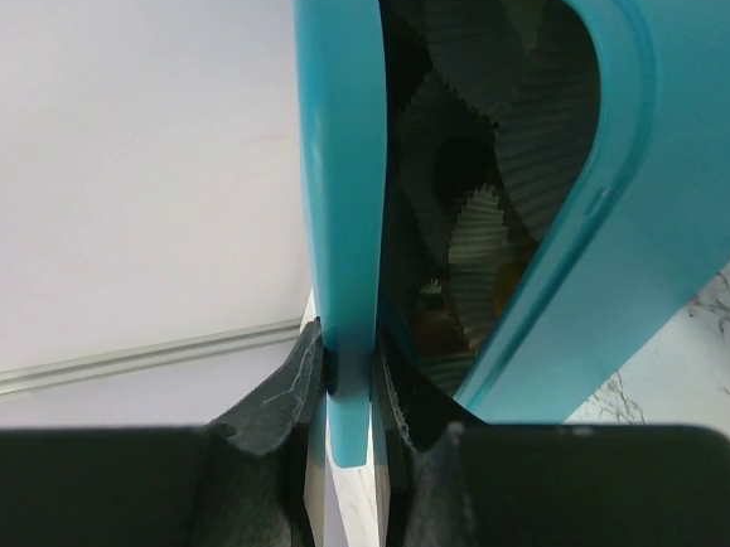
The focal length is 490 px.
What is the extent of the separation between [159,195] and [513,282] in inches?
13.73

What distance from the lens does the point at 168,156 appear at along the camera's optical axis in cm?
38.2

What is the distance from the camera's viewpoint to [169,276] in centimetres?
57.3

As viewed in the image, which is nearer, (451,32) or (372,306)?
(372,306)

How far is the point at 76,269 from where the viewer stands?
50.2 cm

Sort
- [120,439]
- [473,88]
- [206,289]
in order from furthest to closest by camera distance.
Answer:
1. [206,289]
2. [473,88]
3. [120,439]

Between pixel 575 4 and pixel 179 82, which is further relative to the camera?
pixel 179 82

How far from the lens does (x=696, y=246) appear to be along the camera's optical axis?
10.9 centimetres

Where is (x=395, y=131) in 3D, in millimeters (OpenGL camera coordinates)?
(14, 64, -220)

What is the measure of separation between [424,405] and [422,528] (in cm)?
2.9

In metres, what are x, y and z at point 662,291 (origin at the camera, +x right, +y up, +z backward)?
(0.074, -0.005, -0.122)

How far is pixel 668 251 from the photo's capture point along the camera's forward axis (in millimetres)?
106

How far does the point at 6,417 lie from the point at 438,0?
32.76 inches

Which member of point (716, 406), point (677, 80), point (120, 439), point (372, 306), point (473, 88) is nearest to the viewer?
point (120, 439)

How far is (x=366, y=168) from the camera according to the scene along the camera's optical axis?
7.6 centimetres

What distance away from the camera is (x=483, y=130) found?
190mm

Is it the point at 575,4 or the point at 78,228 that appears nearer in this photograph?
the point at 575,4

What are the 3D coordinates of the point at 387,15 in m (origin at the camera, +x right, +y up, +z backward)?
(0.010, 0.111, -0.209)

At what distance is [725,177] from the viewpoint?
0.091 m

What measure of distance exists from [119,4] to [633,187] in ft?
0.924

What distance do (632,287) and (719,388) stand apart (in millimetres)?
41

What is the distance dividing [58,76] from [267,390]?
0.958 feet

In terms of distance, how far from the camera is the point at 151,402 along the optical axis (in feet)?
2.508
